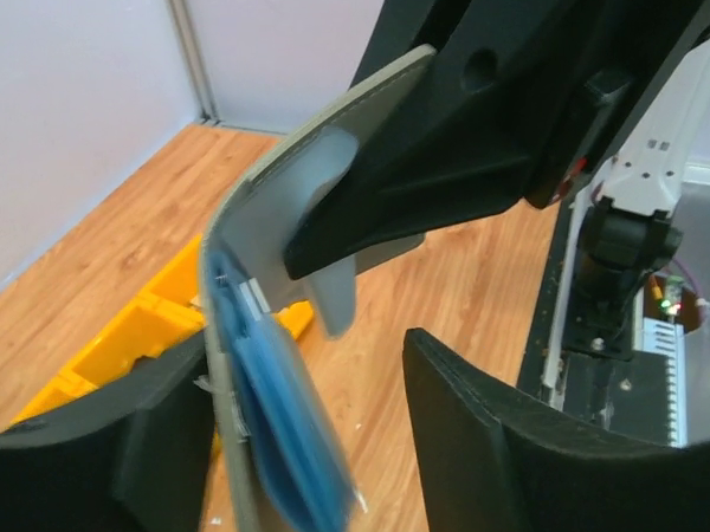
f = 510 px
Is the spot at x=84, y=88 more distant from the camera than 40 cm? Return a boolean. True
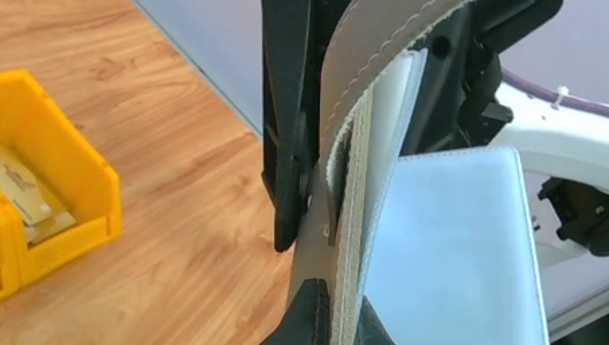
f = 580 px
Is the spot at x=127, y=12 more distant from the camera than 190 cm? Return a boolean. False
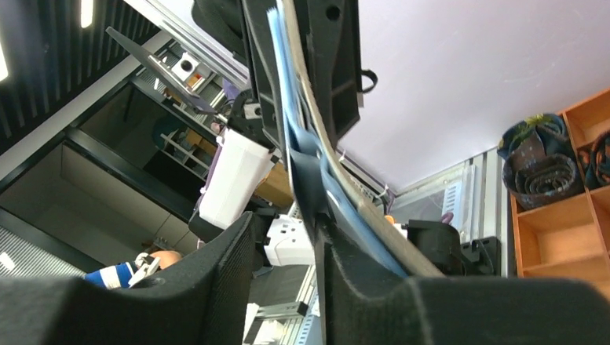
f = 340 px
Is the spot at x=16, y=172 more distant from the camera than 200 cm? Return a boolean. True
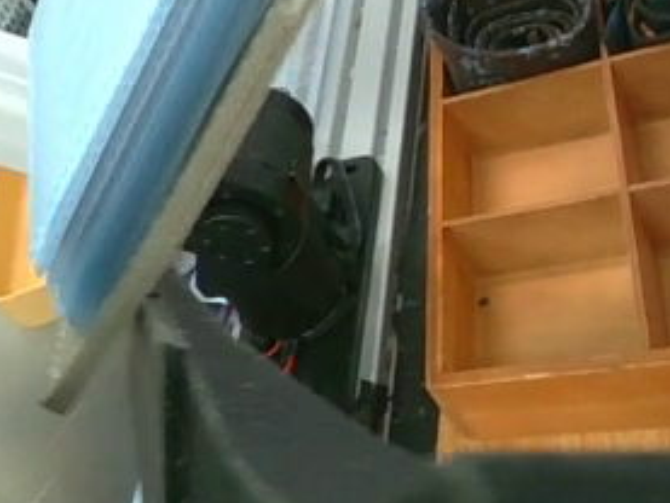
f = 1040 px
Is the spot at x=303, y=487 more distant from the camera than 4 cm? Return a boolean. True
